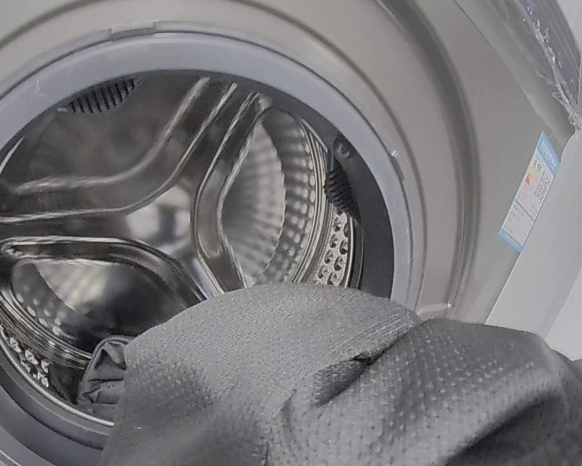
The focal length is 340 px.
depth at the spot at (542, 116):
10 inches
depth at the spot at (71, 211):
15 inches
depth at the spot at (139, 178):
16 inches
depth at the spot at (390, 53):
8 inches
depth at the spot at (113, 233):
17 inches
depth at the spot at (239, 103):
18 inches
